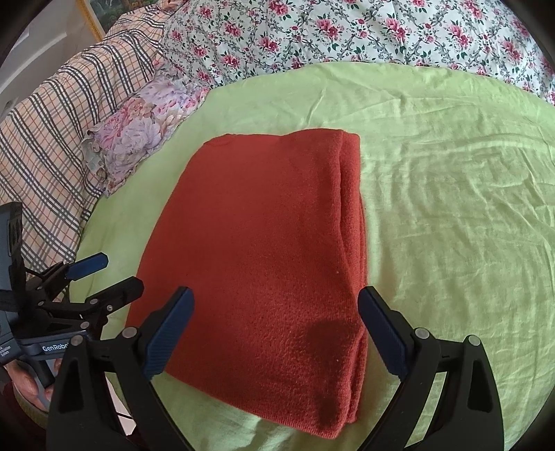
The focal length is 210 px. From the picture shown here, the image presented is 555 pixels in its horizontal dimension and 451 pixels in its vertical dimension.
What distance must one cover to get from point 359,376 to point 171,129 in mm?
667

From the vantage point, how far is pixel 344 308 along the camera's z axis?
11.6 centimetres

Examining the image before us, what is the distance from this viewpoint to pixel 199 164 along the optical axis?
10.31 inches

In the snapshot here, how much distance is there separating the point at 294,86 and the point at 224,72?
0.859ft

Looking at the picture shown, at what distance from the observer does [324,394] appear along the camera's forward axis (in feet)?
0.311

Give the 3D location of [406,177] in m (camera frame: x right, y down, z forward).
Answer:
(0.144, -0.057, 0.198)

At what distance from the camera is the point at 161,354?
67mm

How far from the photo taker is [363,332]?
0.107 metres

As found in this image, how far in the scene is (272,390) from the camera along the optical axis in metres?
0.107

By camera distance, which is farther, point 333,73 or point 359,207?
point 333,73

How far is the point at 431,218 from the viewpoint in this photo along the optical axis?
0.156 meters

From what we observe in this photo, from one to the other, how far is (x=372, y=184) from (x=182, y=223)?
0.675 feet

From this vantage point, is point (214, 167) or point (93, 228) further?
point (93, 228)

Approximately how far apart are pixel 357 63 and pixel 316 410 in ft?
1.661

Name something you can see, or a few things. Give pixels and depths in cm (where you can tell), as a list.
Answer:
- green sheet [451,207]: 15.0 cm
- plaid blanket [45,146]

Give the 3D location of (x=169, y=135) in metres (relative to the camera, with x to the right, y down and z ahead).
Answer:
(-0.305, -0.271, 0.520)

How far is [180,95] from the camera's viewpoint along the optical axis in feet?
1.688
